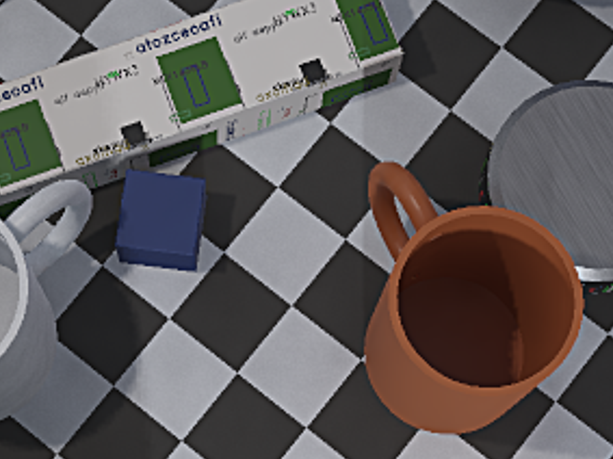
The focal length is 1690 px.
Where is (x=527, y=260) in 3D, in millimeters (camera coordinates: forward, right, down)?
(645, 83, 12)

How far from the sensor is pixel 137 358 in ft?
2.315

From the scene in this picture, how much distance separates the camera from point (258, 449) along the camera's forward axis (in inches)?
27.51

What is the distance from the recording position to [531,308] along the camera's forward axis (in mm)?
678

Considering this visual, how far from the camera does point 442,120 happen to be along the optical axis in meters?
0.736

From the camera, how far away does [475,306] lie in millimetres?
713

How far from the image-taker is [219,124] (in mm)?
702

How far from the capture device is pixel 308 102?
28.33 inches

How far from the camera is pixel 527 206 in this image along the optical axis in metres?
0.692

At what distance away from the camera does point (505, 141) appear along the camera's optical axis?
69.8 cm
